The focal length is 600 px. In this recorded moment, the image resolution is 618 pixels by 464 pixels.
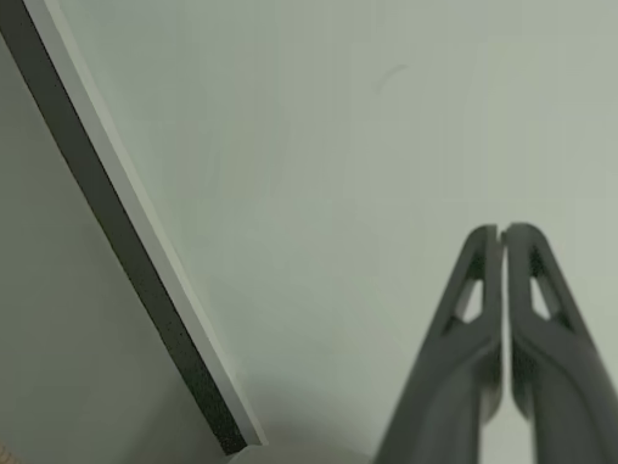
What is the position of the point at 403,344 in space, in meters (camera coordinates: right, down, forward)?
(0.117, 0.141, 0.752)

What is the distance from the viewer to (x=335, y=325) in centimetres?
76.8

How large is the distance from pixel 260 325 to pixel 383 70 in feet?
1.261

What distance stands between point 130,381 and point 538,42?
0.608 meters

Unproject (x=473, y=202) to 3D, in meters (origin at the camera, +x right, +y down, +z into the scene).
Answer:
(0.170, -0.030, 0.609)

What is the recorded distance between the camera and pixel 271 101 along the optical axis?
2.024 feet

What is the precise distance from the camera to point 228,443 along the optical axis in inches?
37.12

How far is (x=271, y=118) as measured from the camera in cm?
62.7

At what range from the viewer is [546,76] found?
1.674 feet

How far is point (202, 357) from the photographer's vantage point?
0.854 metres

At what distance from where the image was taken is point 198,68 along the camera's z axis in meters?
0.620

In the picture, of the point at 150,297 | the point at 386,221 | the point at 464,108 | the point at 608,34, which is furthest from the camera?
the point at 150,297

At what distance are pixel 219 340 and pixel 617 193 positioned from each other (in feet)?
1.764

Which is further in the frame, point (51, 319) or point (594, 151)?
point (51, 319)

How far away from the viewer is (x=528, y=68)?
0.512 metres

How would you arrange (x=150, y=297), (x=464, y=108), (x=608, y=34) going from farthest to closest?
(x=150, y=297) > (x=464, y=108) > (x=608, y=34)

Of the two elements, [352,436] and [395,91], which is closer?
[395,91]

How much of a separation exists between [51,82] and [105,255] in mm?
200

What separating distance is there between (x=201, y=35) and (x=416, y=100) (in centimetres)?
21.1

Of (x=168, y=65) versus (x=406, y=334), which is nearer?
(x=168, y=65)

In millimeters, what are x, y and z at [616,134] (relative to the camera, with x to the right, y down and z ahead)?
(291, -93, 518)

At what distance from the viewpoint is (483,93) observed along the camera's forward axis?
1.768ft

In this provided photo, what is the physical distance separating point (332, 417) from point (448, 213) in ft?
1.261
